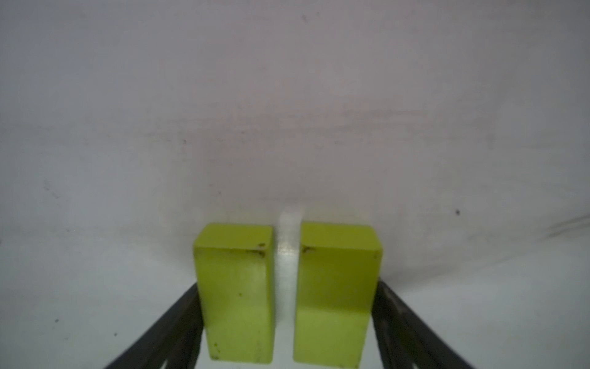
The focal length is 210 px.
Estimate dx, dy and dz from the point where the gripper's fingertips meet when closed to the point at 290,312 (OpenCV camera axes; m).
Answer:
(0.002, 0.015, 0.011)

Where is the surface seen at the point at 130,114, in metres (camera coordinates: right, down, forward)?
(-0.059, -0.022, 0.077)

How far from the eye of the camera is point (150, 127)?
79 mm

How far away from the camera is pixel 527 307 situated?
0.093m

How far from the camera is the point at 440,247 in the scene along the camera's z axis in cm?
8.7

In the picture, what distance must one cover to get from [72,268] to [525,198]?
0.204 meters

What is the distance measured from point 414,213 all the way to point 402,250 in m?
0.017

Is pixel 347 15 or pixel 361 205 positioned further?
pixel 361 205

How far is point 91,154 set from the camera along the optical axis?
84 mm

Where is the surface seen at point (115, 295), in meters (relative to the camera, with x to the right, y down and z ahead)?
(-0.092, 0.059, 0.109)

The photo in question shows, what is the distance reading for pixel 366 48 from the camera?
0.066 m

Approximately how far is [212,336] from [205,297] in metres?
0.020

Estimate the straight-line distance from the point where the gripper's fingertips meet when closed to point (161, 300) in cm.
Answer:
6.8

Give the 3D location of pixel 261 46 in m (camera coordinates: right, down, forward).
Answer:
(-0.009, -0.039, 0.068)

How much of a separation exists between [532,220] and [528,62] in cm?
5.5

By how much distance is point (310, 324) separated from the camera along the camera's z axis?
0.083 m

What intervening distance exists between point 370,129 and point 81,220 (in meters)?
0.131

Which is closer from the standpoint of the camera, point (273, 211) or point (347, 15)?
point (347, 15)

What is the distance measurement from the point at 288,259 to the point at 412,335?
0.051 meters

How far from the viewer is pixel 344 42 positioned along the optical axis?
0.066 metres

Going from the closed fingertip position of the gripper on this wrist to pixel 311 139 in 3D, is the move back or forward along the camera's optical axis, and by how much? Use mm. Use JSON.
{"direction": "back", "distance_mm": 18}

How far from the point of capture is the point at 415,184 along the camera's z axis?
7.9cm

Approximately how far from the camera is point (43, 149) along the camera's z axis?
0.084m

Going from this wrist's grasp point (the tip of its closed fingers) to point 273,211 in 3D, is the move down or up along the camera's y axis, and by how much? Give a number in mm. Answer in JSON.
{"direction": "up", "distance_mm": 36}
